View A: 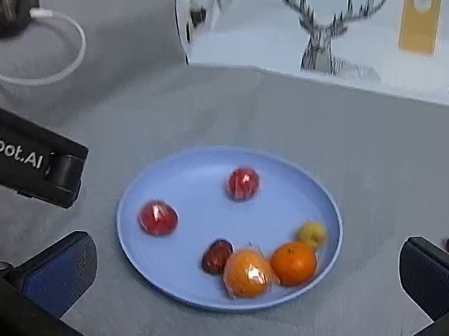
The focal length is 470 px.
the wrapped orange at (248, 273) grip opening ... 0.037m
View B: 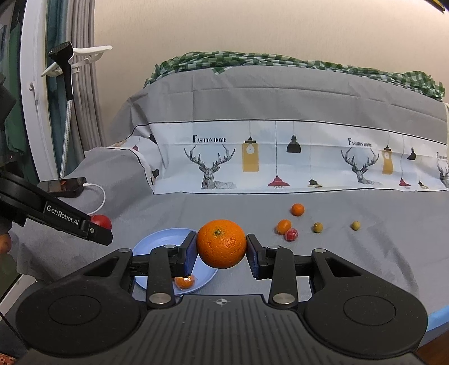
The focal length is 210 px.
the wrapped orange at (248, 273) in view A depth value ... 0.348m
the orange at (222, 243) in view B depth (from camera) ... 0.118m
